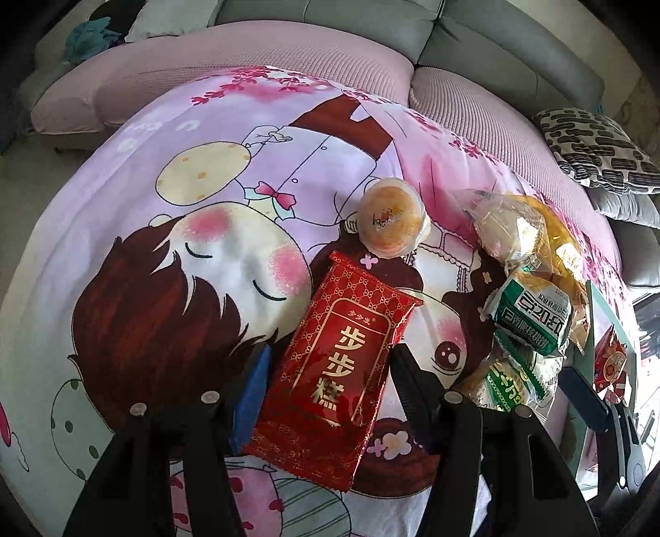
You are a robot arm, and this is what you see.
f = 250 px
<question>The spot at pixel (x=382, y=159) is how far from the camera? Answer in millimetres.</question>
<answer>183 mm</answer>
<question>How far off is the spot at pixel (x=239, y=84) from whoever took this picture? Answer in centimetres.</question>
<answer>20.4 cm</answer>
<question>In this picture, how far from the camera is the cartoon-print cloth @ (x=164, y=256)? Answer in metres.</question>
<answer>0.116 m</answer>
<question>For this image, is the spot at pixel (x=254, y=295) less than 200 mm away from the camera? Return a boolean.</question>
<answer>true</answer>
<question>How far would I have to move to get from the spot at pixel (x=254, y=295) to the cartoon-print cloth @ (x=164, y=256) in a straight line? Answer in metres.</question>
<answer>0.056 m</answer>
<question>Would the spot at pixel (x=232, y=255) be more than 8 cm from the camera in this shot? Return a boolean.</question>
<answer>true</answer>
